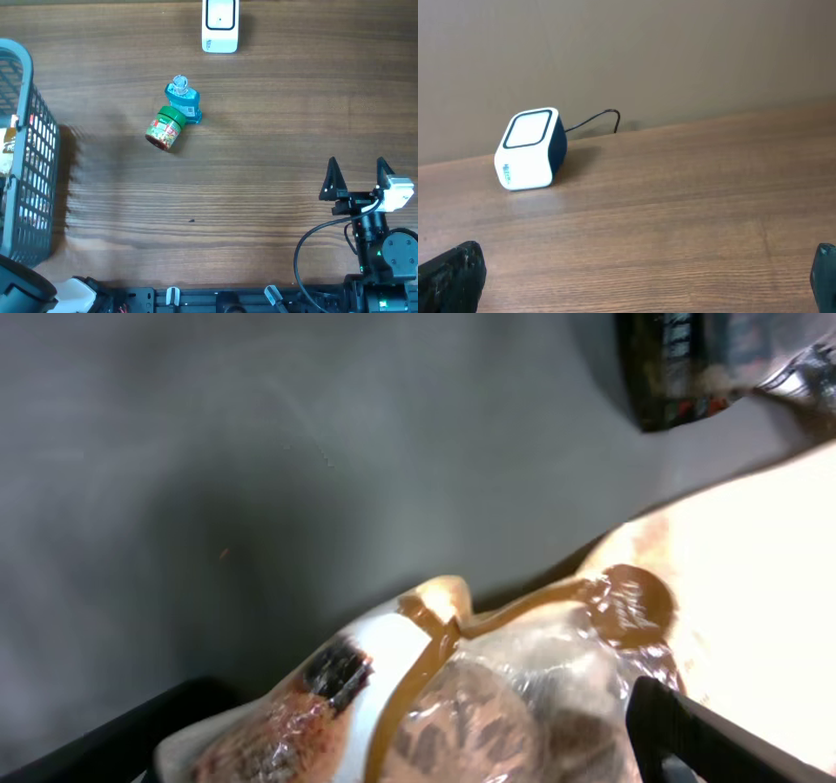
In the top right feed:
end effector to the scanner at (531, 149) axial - 15 inches
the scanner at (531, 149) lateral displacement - Left: 7 inches
